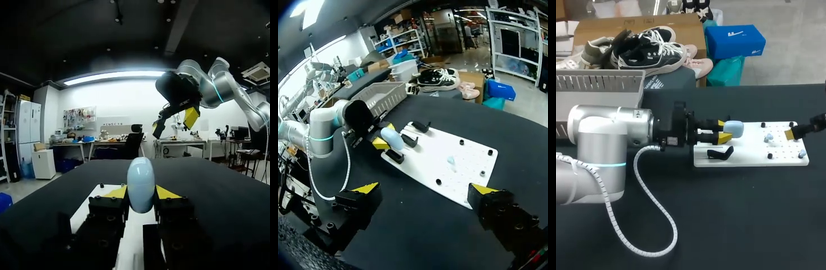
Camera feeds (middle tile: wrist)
Q1. Would you say point (342, 113) lies more than 500 mm from where the camera is? True or false?
A1. false

Q2. What's the front-to-back distance from the white board seen at (468, 168) to point (475, 139), relative to the camera in millimeters?
A2. ~53 mm

Q3. Compare the depth of point (342, 95) and point (373, 110); which is closer to the camera?
A3. point (373, 110)

